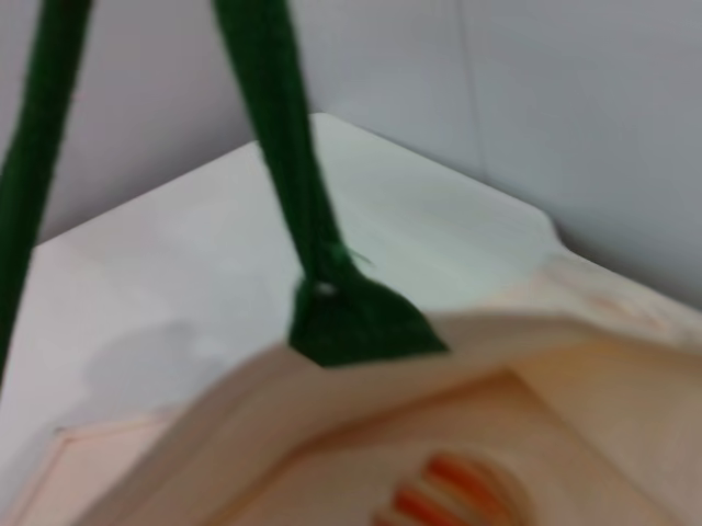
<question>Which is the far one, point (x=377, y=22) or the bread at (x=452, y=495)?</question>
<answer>point (x=377, y=22)</answer>
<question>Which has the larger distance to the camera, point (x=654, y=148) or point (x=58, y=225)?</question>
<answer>point (x=58, y=225)</answer>
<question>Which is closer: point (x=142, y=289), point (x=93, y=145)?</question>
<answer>point (x=142, y=289)</answer>
